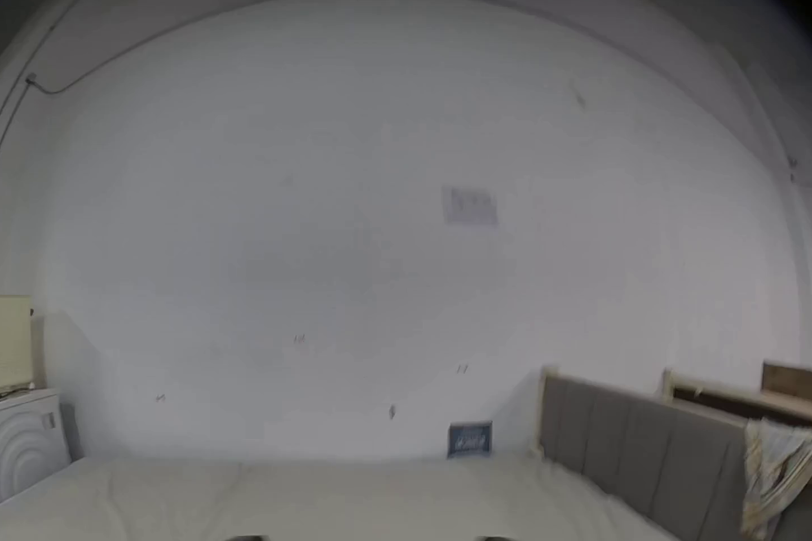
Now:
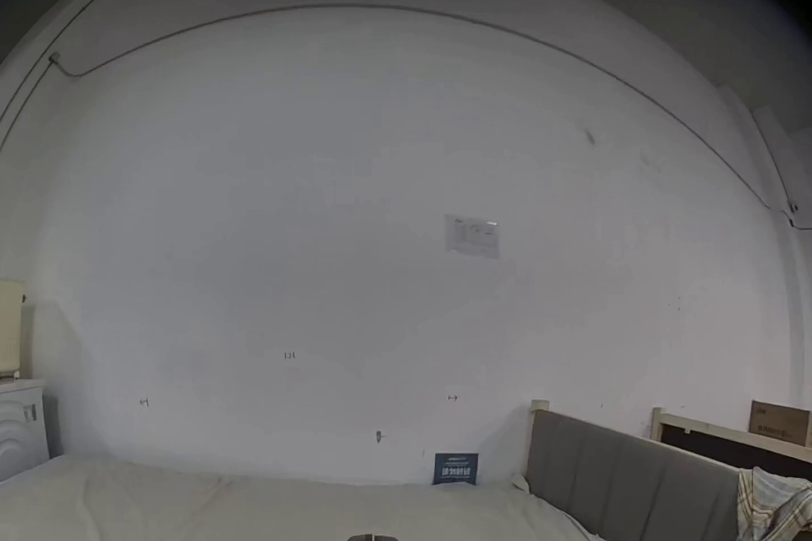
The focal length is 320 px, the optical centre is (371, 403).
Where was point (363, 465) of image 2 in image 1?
[378, 441]
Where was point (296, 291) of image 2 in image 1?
[300, 276]
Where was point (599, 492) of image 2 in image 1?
[611, 453]
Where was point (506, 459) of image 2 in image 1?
[519, 426]
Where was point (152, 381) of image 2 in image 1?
[166, 377]
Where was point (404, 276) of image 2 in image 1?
[405, 253]
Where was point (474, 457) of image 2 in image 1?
[488, 426]
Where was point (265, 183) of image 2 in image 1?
[259, 174]
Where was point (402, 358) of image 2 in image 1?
[409, 333]
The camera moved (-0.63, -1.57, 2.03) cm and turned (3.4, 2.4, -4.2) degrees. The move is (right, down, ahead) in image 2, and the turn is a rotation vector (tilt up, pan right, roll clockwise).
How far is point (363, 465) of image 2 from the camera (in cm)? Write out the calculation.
Match in image 1: (378, 441)
Lens distortion: small
Without the rotation = (378, 441) rotated by (-3.4, -2.4, 4.2) degrees = (361, 460)
Parallax in y = 460 − 465 = -5 px, too small to triangulate
Depth by eye ≈ 119.4 cm
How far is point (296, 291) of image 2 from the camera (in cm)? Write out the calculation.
Match in image 1: (300, 276)
Lens distortion: too large to triangulate
Depth by eye ≈ 110.9 cm
